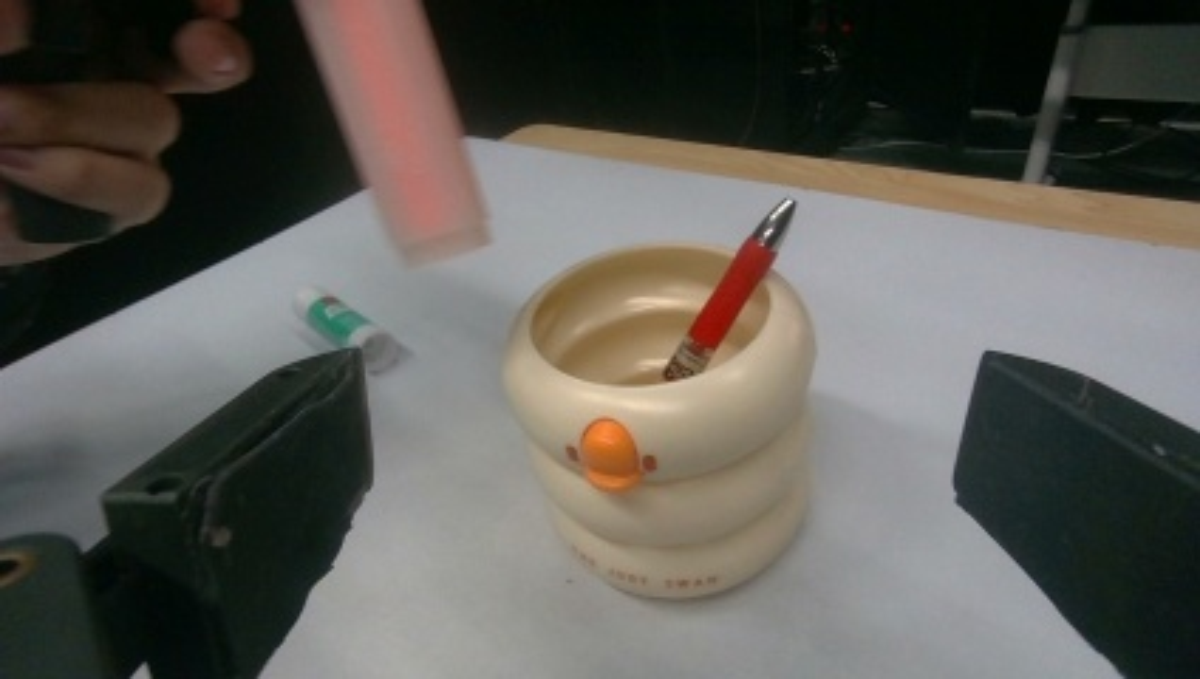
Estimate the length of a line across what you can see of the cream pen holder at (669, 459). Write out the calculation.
Physical size ≈ 12.4 cm
Edge pixels: (659, 247), (659, 595)
Apparent size = 595 - 247 = 348 px
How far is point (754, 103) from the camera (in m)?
1.53
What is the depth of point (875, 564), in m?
0.22
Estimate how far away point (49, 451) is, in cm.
35.9
